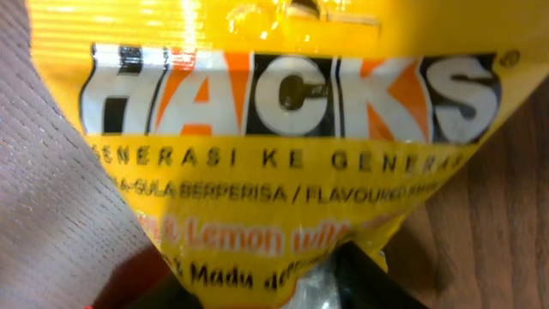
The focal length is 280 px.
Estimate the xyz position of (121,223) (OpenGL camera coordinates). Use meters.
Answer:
(-0.066, -0.029, -0.118)

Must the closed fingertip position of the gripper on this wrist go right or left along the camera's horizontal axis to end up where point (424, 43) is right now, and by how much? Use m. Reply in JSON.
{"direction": "right", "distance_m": 0.039}

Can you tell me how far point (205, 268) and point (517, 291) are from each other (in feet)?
0.51

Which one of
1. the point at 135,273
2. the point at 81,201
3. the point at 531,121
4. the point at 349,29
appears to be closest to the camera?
the point at 349,29

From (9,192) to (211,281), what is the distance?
10.5cm

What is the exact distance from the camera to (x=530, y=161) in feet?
0.32

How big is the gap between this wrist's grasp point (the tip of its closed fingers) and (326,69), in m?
0.06

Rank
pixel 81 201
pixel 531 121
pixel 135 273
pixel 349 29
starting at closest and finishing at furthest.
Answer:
1. pixel 349 29
2. pixel 531 121
3. pixel 81 201
4. pixel 135 273

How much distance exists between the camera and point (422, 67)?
0.07 metres

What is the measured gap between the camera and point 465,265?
0.13 meters

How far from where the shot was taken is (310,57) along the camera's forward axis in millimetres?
70

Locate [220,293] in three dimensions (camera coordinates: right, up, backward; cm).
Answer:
(-1.3, -3.1, -6.3)

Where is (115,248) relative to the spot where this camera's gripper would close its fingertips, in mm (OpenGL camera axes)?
(-72, -9, -31)

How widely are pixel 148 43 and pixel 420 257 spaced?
0.13 meters

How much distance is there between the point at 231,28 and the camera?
68mm

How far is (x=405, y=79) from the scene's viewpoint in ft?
0.23

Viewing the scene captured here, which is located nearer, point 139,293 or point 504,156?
point 504,156

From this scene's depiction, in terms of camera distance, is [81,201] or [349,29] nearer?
[349,29]

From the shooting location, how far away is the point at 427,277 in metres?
0.13

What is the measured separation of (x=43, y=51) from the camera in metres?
0.07

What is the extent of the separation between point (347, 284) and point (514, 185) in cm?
7.8

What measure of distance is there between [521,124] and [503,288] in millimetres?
92

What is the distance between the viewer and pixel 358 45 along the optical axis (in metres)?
0.07

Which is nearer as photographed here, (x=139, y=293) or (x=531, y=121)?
(x=531, y=121)

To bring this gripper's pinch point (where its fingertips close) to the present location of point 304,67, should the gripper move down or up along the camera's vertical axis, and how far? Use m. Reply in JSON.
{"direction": "up", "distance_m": 0.056}

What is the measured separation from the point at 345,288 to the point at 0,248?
15.5 centimetres

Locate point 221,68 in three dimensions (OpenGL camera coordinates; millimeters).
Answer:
(-14, 22, -70)
